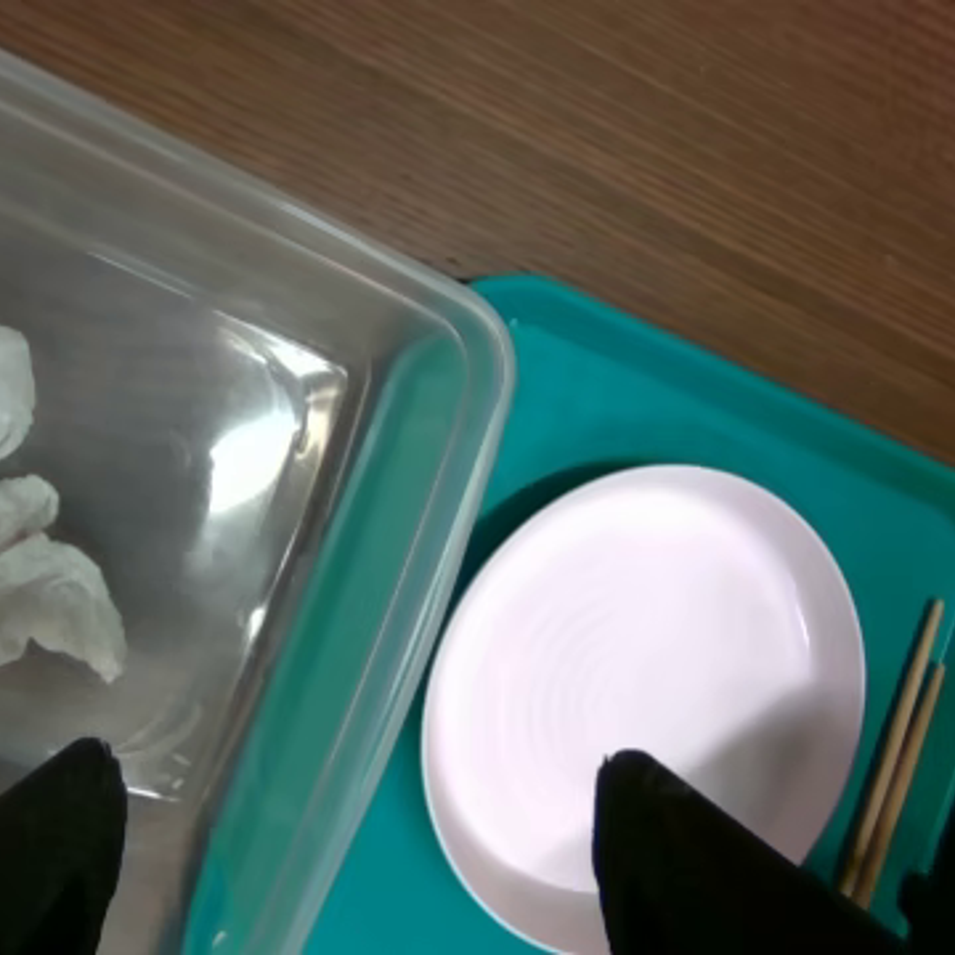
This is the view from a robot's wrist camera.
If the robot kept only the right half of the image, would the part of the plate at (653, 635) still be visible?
yes
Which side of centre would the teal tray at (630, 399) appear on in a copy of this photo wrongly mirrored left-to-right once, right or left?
left
